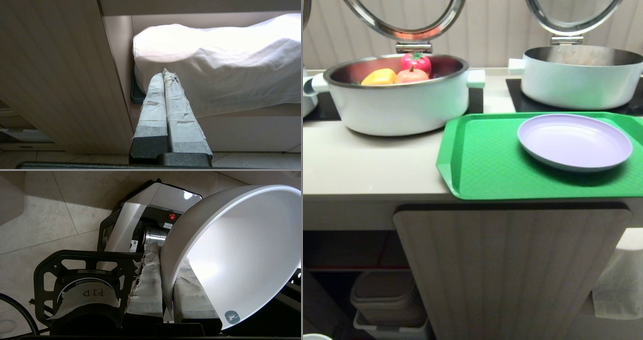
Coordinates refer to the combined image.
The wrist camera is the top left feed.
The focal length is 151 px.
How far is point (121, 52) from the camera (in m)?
0.431
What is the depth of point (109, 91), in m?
0.437
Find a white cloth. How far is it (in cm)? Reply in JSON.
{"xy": [223, 70], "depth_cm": 47.9}
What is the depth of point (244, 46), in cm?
51.6
